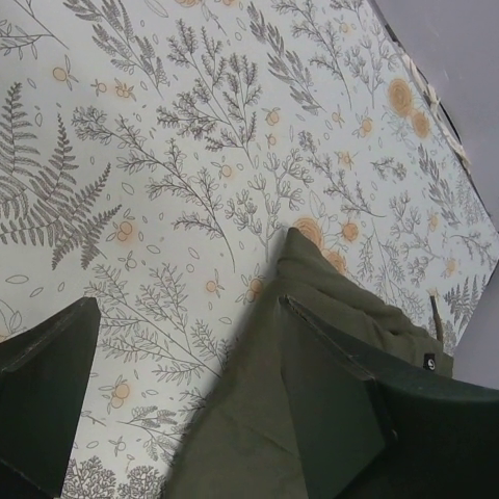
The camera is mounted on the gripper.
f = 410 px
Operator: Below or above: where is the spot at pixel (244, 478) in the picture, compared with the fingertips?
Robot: below
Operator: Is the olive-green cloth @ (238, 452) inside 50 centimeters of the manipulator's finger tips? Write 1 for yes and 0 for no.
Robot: 1
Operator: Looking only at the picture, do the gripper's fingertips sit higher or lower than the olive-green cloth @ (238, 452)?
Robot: higher
